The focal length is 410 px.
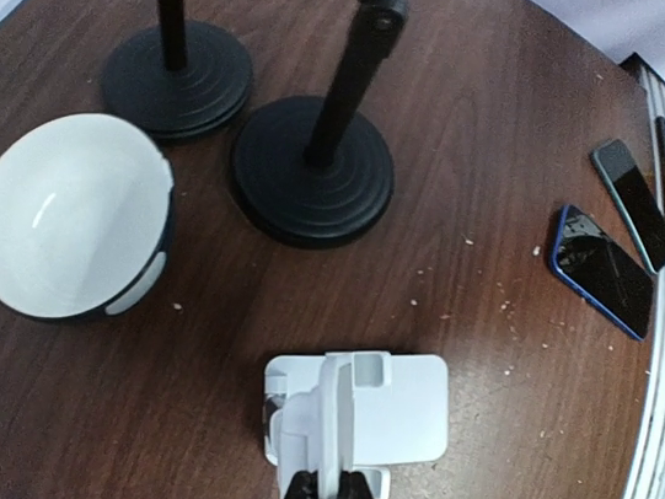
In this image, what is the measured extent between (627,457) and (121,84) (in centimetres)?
52.2

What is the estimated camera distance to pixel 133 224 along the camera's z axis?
0.197 metres

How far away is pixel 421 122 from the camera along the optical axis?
0.318 m

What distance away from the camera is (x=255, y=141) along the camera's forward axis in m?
0.260

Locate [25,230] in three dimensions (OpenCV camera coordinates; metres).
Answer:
(-0.172, -0.014, 0.188)

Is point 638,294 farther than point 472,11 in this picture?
No

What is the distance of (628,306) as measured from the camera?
31.8 cm

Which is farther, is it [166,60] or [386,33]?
[166,60]

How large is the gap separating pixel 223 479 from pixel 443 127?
30.3cm

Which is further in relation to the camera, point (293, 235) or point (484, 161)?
point (484, 161)

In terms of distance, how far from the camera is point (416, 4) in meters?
0.369

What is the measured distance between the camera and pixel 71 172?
0.664ft

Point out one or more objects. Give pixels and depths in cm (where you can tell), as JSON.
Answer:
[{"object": "white folding plastic phone stand", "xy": [355, 406]}, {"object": "white bowl", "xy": [73, 215], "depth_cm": 21.2}]

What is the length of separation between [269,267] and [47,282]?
0.133 meters

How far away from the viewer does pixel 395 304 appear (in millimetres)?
268

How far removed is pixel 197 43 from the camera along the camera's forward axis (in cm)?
27.0

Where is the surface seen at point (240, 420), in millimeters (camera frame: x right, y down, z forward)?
(-54, 100, 223)

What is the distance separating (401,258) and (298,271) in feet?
0.234
